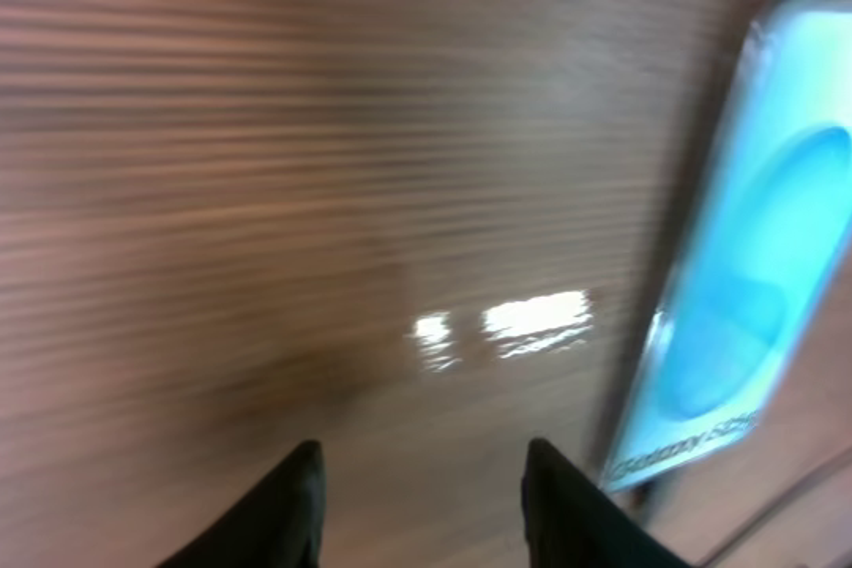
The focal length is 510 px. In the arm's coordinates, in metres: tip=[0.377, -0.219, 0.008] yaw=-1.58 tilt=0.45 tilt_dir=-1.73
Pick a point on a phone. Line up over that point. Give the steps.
Phone: at (829, 89)
Where the gripper would land: (380, 392)
Error right in the image ≈ 0.113 m
Error up in the image ≈ 0.058 m
Image right, in the arm's axes = (cos(yaw), sin(yaw)) = (cos(-1.58), sin(-1.58)) = (-0.009, -1.000)
Image up, in the arm's axes = (-sin(yaw), cos(yaw)) = (1.000, -0.009)
Move = error right · image right + error up · image up = 0.113 · (-0.009, -1.000) + 0.058 · (1.000, -0.009) = (0.057, -0.114) m
Goal = tip + move = (0.377, -0.219) + (0.057, -0.114) = (0.434, -0.333) m
Length of the move = √(0.057² + (-0.114)²) = 0.127 m
Lined up already (within 0.02 m)? 0.127 ≥ 0.02, so no
